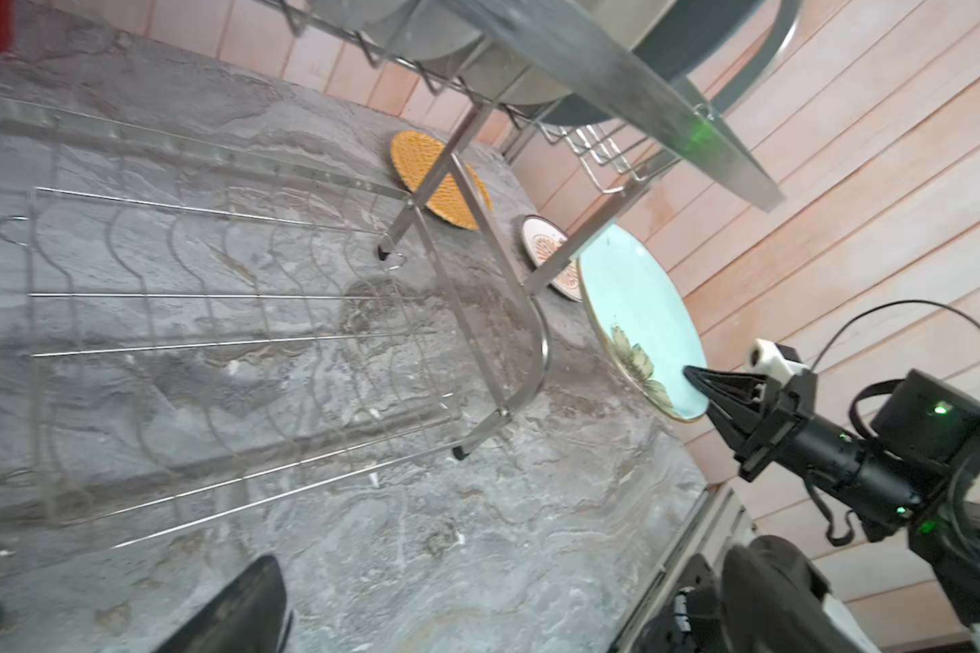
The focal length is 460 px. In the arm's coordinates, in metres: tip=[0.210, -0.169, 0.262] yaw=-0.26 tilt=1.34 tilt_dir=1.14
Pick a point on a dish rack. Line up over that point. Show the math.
Dish rack: pixel (313, 293)
Spot straight below the gripper: below the image
Error right in the image ≈ -0.031 m
Error up in the image ≈ 0.298 m
Image right, in the arm's axes = (cos(yaw), sin(yaw)) = (cos(-0.26), sin(-0.26)) = (0.966, -0.257)
Image up, in the arm's axes = (-sin(yaw), cos(yaw)) = (0.257, 0.966)
Move = error right × image right + error up × image up = -0.031 × (0.966, -0.257) + 0.298 × (0.257, 0.966) = (0.047, 0.296) m
Target = tip + move = (0.210, -0.169) + (0.047, 0.296) = (0.257, 0.127) m
Distance to move = √(0.047² + 0.296²) = 0.300 m
Lined up already (within 0.02 m)? 0.300 ≥ 0.02, so no
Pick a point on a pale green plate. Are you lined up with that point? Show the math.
Pale green plate: pixel (643, 322)
Spot straight below the gripper: below the image
Error right in the image ≈ 0.246 m
Error up in the image ≈ 0.293 m
Image right, in the arm's axes = (cos(yaw), sin(yaw)) = (cos(-0.26), sin(-0.26)) = (0.966, -0.257)
Image up, in the arm's axes = (-sin(yaw), cos(yaw)) = (0.257, 0.966)
Move = error right × image right + error up × image up = 0.246 × (0.966, -0.257) + 0.293 × (0.257, 0.966) = (0.313, 0.220) m
Target = tip + move = (0.210, -0.169) + (0.313, 0.220) = (0.523, 0.051) m
Distance to move = √(0.313² + 0.220²) = 0.383 m
Lined up (within 0.02 m)? 0.383 ≥ 0.02, so no
